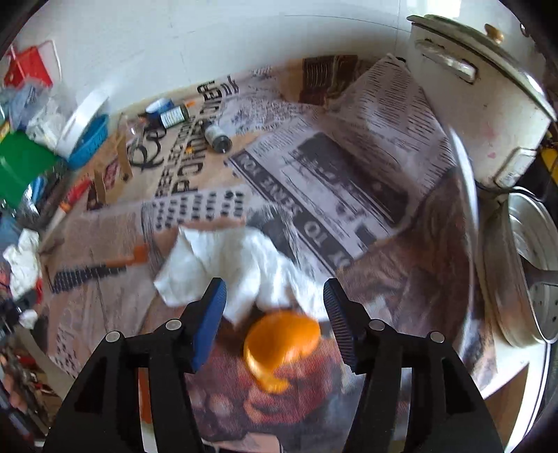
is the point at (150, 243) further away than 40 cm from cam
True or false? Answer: False.
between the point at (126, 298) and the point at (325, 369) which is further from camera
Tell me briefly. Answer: That would be the point at (126, 298).
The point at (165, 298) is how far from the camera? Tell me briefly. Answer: I'd estimate 18.9 cm.
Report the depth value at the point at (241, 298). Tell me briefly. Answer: Somewhere near 17.3 cm.
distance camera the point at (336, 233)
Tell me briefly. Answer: I'd say 20.9 cm.
